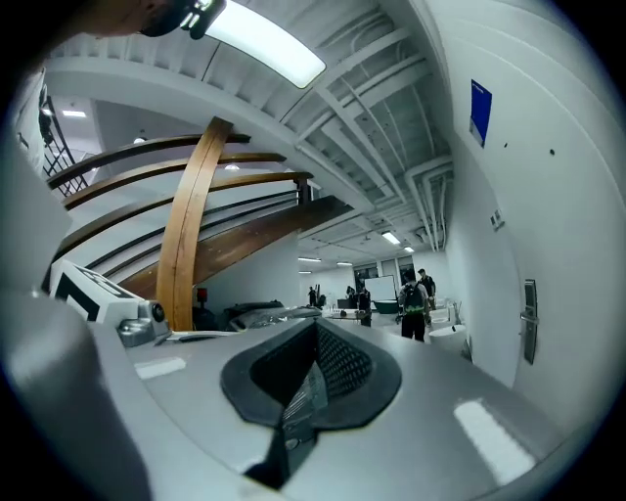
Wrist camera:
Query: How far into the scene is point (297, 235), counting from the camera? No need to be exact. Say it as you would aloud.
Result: two hundred eighty-seven centimetres
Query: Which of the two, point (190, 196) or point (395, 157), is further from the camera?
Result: point (395, 157)
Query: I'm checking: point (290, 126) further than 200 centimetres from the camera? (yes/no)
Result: no
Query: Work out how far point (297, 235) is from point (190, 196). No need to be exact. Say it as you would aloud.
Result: two hundred thirty-four centimetres
